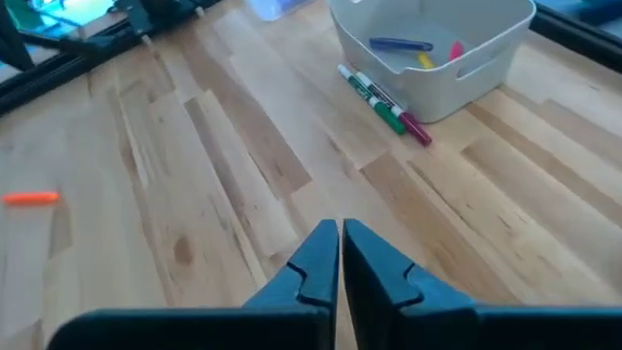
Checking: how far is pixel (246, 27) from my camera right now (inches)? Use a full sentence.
The depth of pixel (246, 27) is 22.4 inches.
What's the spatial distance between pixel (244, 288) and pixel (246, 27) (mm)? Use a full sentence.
Between pixel (244, 288) and pixel (246, 27), the distance is 424 millimetres.
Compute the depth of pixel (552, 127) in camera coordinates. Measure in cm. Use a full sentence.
From where the picture was taken, pixel (552, 127) is about 34.1 centimetres away.
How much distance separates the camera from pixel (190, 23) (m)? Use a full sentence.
In camera coordinates, pixel (190, 23) has a depth of 0.620 metres.
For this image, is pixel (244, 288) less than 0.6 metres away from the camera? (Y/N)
Y.
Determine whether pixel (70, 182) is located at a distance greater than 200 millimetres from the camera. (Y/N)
Y.
